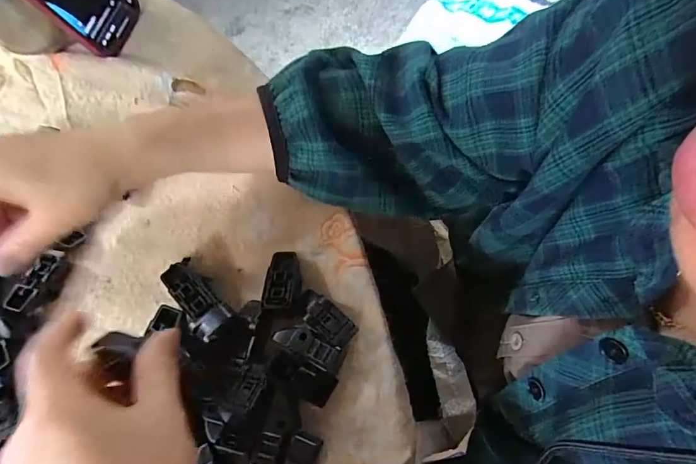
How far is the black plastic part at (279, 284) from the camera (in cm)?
29.8
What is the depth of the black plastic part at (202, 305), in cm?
29.5
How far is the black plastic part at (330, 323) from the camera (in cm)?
29.2
